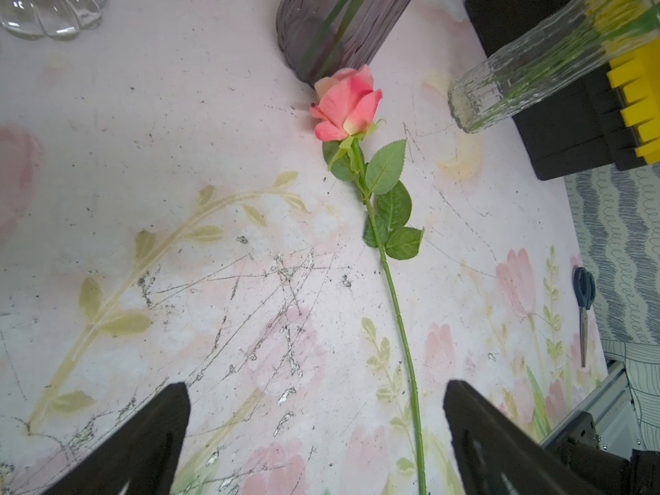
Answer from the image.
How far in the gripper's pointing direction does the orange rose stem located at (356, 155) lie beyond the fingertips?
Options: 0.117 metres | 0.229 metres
0.229 metres
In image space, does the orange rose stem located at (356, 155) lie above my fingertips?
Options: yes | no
yes
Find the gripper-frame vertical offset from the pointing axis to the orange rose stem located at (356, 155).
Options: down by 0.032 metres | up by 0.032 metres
up by 0.032 metres
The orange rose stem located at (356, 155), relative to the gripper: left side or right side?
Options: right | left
right
